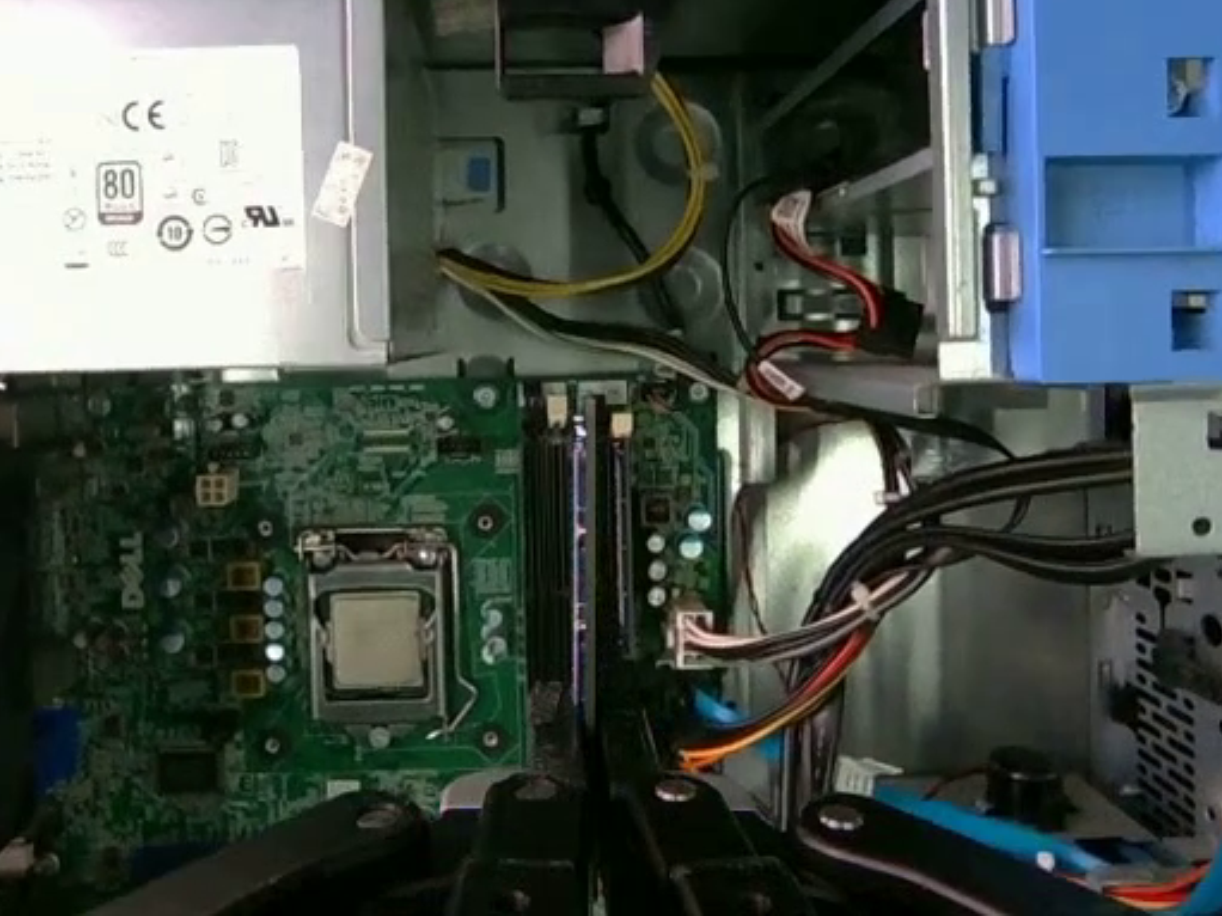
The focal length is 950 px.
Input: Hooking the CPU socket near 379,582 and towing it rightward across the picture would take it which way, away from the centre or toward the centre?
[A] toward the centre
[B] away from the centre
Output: A
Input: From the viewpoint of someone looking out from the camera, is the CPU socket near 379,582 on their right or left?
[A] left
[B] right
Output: A
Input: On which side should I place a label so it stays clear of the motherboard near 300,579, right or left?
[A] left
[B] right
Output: B
